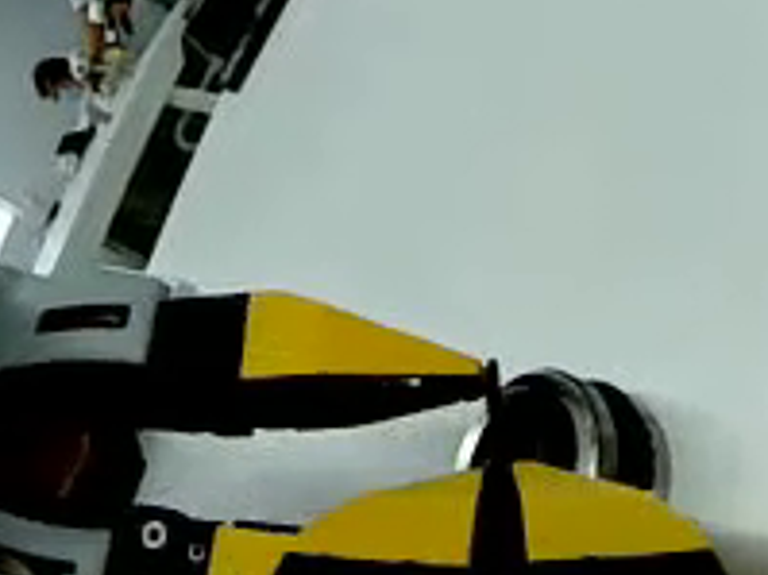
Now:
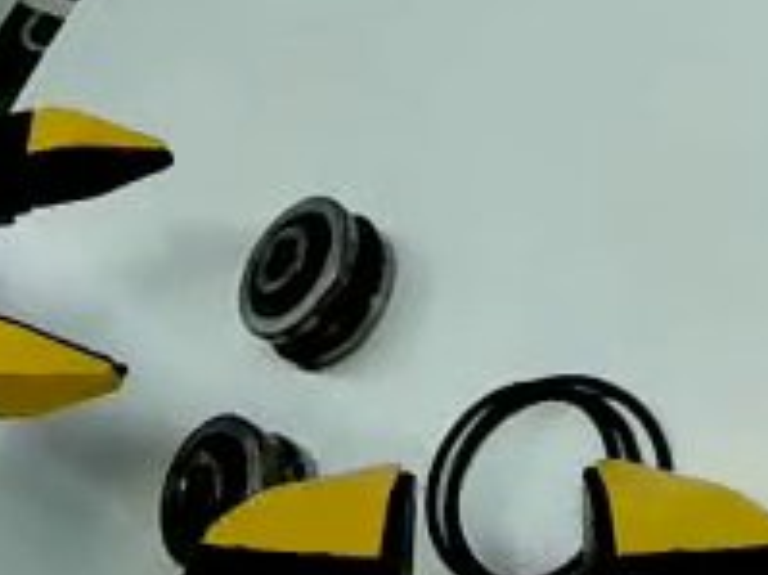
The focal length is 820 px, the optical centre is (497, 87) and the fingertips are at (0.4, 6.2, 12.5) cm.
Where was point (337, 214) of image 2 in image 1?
[566, 393]
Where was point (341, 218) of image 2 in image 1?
[573, 398]
